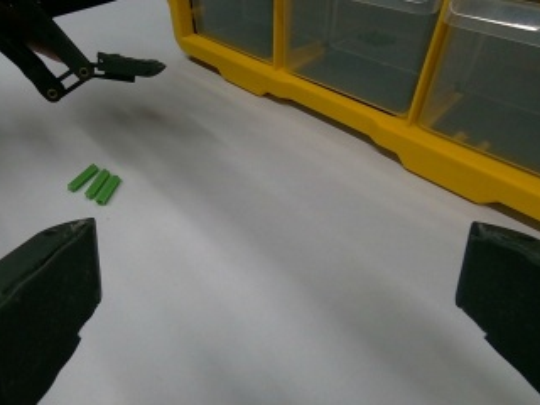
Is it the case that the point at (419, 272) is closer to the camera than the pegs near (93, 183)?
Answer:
yes
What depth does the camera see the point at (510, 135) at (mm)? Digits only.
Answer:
209
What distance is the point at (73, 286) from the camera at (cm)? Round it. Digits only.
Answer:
7
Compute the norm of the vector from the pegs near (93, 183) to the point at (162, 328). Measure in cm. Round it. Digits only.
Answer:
12
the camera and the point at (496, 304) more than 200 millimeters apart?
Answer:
no
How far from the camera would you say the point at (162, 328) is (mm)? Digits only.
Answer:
172
